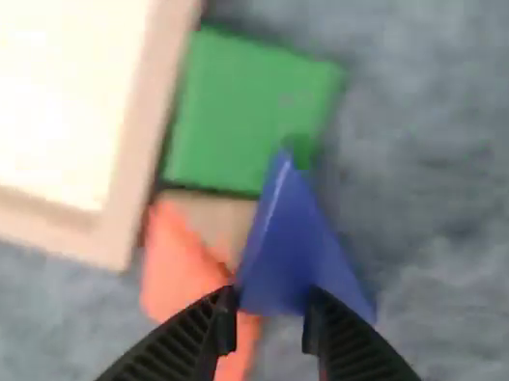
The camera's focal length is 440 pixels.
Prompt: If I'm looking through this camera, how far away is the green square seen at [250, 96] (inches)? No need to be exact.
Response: 4 inches.

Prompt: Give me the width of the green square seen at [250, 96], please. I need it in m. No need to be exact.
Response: 0.04 meters.

